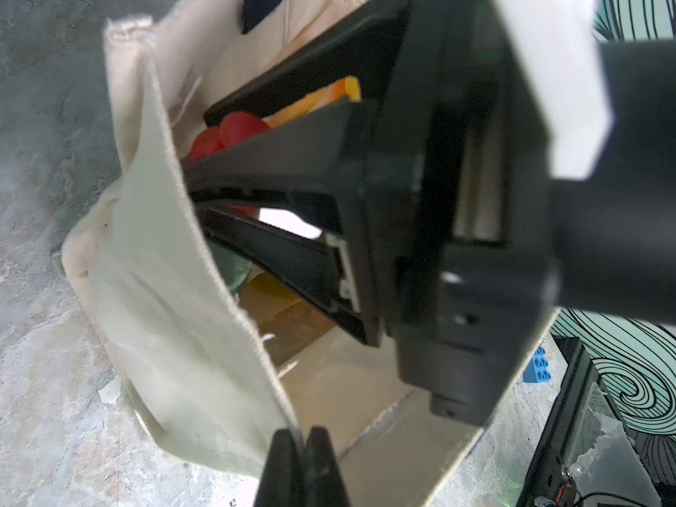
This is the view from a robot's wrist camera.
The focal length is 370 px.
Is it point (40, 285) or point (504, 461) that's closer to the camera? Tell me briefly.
Should be point (40, 285).
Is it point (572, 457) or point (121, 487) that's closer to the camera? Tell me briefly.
Should be point (121, 487).
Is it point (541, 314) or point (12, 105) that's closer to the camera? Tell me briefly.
Should be point (541, 314).
